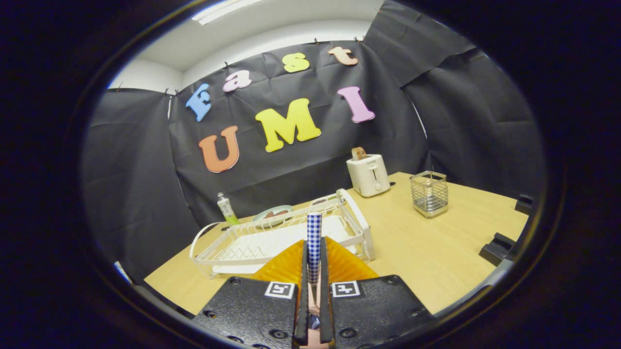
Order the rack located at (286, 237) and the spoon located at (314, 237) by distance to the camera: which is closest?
The spoon.
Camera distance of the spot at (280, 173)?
0.904m.
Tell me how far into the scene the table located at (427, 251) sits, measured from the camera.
0.192m.
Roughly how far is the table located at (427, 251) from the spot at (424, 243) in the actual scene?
0.032m.
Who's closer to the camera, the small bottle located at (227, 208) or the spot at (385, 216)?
The spot at (385, 216).
